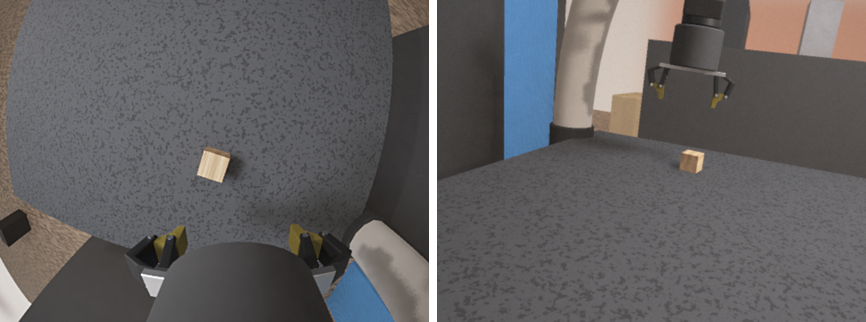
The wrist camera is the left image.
How far is the point at 299,151 from the cube @ 213,163 (centimeters)? A rough figure will do. Write numbers in words. eleven centimetres
Tell me the distance from the viewpoint to the cube @ 213,163. [centimeters] A rough figure will do. Write numbers in words. twenty centimetres
Camera distance of the point at 299,151 (centimeters)? A rough figure will do. Write numbers in words. twenty-two centimetres
